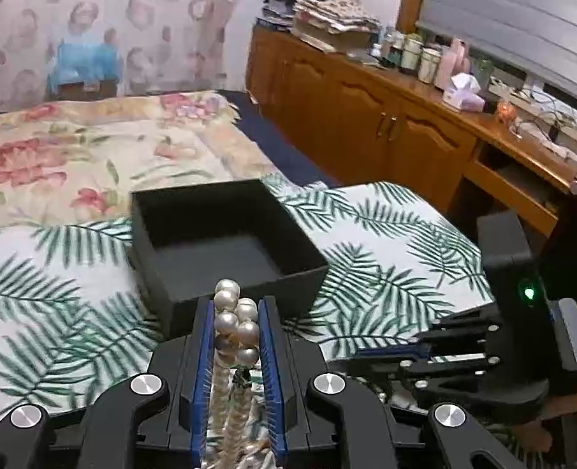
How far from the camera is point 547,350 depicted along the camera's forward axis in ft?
0.598

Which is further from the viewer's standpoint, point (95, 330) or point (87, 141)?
point (87, 141)

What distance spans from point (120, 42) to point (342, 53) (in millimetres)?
1144

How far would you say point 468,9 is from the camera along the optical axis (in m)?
1.510

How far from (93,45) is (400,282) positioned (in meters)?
1.958

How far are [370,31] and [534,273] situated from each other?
6.121ft

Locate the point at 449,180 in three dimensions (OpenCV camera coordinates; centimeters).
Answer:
(59.3, -18.6, 134.7)

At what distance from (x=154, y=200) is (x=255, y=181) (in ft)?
0.327

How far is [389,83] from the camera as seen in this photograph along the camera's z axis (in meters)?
1.472

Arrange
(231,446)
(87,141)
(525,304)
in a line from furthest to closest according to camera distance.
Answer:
(87,141), (525,304), (231,446)

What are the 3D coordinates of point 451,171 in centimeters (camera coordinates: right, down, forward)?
(59.6, -21.9, 133.1)

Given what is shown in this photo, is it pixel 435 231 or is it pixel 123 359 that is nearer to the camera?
pixel 123 359

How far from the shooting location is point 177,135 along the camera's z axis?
120.4 centimetres

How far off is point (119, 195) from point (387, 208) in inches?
25.55

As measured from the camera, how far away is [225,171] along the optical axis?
3.499ft

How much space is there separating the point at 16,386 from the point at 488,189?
53.70 inches

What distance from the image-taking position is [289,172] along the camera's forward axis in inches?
45.54

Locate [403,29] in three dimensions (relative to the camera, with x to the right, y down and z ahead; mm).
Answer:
(627, -1040, 1781)

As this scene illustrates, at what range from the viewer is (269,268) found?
1.196ft

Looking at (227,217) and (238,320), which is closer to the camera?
(238,320)

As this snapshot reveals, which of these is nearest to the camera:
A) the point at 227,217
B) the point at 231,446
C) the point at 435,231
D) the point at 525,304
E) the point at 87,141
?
the point at 231,446

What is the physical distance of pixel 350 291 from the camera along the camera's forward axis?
14.52 inches

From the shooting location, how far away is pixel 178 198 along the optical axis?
0.340 meters
